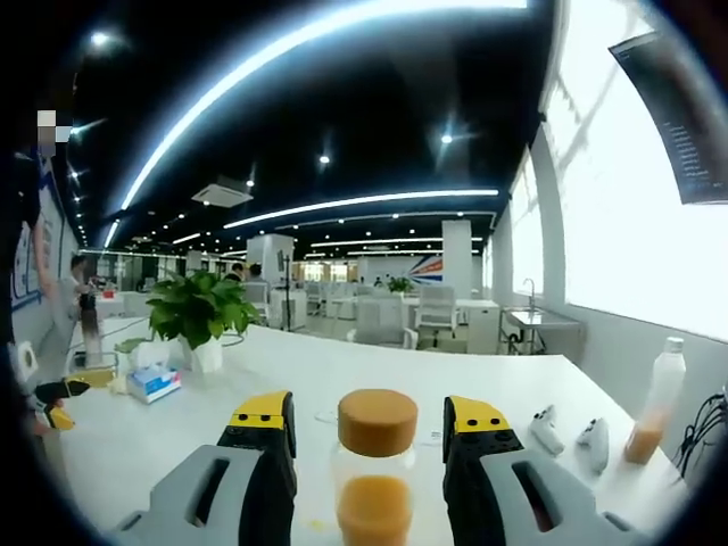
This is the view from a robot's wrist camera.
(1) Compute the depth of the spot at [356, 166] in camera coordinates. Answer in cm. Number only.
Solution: 334.8
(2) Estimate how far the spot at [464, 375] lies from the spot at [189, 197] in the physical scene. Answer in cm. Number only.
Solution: 523.5
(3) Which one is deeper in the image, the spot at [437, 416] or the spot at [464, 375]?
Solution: spot at [464, 375]
